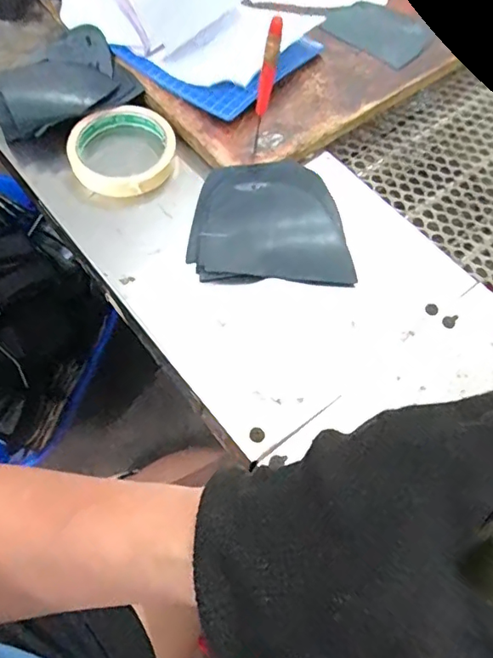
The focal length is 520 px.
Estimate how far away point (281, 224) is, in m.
0.421
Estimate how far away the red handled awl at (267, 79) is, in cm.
40.2
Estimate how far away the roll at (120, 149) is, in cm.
46.6
